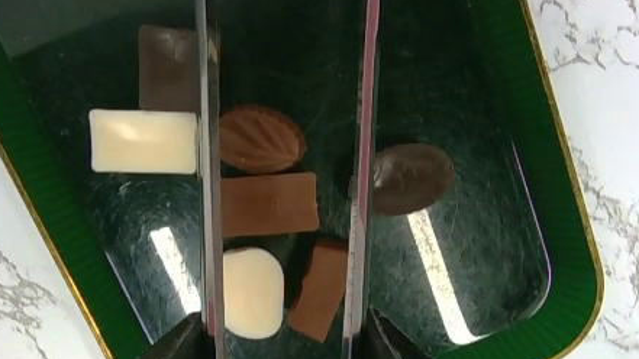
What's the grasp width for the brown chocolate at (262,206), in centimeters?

approximately 2.0 centimeters

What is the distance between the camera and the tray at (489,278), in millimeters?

approximately 229 millimeters

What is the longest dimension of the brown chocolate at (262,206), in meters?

approximately 0.033 meters

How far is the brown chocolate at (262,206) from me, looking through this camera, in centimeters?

approximately 20.1 centimeters

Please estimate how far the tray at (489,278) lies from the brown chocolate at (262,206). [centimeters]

approximately 9.8 centimeters

